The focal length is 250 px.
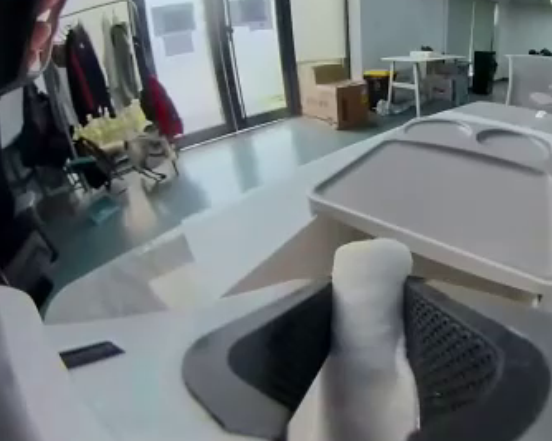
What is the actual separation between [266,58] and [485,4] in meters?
5.235

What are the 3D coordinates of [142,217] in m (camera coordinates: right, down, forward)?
(-1.048, 0.011, 2.050)

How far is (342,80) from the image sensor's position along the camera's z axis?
3.074 meters

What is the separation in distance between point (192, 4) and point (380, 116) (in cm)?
277.5

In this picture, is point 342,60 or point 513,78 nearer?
point 513,78

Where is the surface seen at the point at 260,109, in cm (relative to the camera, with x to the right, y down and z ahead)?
(-27.8, -146.7, 326.9)

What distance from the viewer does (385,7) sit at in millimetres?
2537

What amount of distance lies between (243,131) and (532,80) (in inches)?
124.98

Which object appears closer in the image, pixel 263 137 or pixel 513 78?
pixel 513 78

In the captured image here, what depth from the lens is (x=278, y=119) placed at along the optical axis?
341.5cm

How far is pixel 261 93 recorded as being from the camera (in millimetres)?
3149

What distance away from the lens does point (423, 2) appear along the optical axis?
2.606 meters

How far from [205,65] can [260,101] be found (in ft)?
2.794

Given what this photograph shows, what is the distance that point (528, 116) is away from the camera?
47.6cm

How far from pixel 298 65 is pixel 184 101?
1579mm

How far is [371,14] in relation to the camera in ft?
8.378

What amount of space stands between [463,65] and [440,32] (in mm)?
826

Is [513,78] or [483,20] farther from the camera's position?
[483,20]

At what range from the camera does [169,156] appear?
2.453 meters

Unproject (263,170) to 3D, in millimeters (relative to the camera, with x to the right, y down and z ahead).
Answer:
(-121, -439, 2305)

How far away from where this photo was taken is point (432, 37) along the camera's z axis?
3.030 metres
